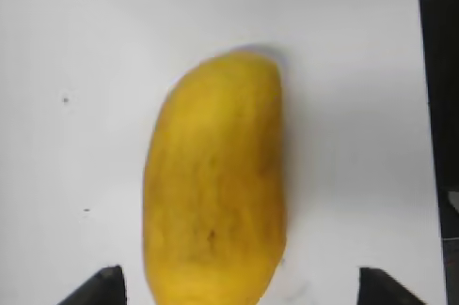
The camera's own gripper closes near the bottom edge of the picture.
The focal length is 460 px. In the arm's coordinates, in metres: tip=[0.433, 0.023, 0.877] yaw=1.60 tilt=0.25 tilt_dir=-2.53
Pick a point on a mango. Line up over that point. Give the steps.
Mango: pixel (213, 229)
Where the gripper would land: (263, 227)
Gap right in the image ≈ -0.020 m
Gap up in the image ≈ 0.001 m
Image right, in the arm's axes = (cos(yaw), sin(yaw)) = (cos(1.60), sin(1.60)) = (-0.029, 1.000)
Image up, in the arm's axes = (-sin(yaw), cos(yaw)) = (-1.000, -0.029)
Move = gap right · image right + gap up · image up = -0.020 · (-0.029, 1.000) + 0.001 · (-1.000, -0.029) = (0.000, -0.020) m
Target = tip + move = (0.433, 0.023) + (0.000, -0.020) = (0.433, 0.003) m
Length of the move = √(0.000² + (-0.020)²) = 0.02000 m
Already lined up (within 0.02 m)? 0.02000 ≥ 0.02, so no
